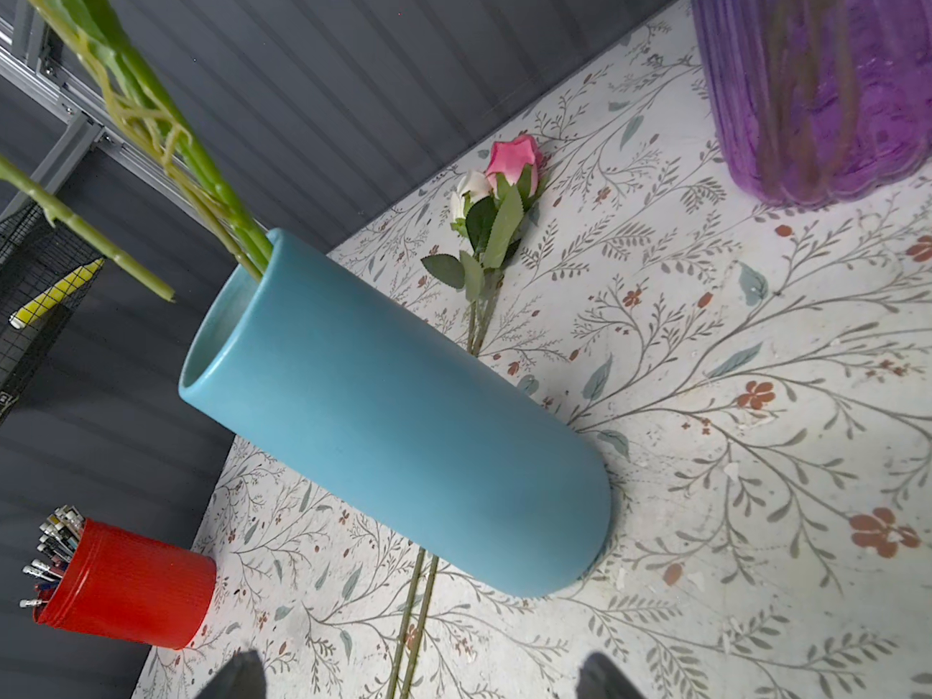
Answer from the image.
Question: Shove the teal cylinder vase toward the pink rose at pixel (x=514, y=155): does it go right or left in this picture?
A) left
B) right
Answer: B)

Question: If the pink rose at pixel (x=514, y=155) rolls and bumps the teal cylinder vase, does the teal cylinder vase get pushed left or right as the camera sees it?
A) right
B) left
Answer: B)

